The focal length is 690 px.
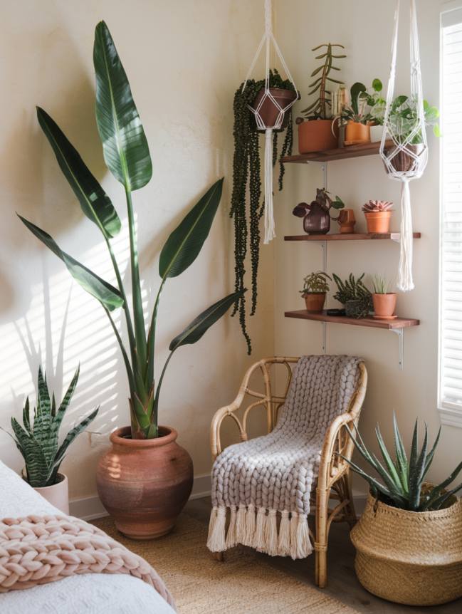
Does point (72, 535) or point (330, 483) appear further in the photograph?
point (330, 483)

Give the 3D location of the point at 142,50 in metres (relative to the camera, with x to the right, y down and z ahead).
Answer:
(-0.42, -1.21, 3.23)

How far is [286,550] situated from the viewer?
2.63m

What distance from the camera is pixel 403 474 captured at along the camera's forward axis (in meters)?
2.55

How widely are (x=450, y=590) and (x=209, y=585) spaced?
2.94ft

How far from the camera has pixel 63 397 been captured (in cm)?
317

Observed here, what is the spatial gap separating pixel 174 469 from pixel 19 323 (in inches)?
37.0

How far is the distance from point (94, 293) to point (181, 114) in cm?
109

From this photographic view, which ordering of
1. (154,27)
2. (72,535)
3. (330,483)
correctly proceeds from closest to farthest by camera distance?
(72,535) → (330,483) → (154,27)

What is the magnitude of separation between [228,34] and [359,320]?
1631mm

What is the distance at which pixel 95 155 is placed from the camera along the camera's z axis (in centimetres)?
315

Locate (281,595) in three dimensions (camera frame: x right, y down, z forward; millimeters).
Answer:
(190, 1084, 2582)

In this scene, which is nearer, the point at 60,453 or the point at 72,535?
the point at 72,535

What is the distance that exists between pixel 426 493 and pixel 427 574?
340 mm

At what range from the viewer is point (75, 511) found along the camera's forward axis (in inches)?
127

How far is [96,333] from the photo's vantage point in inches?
127

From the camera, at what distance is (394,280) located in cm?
302

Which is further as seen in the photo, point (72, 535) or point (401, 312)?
point (401, 312)

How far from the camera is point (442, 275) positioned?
280 cm

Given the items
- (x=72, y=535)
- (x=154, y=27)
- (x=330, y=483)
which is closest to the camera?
(x=72, y=535)

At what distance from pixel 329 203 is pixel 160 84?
3.27 feet

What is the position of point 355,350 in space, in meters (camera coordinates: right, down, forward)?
(0.59, 0.20, 3.25)

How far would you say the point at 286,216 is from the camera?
3.62 m
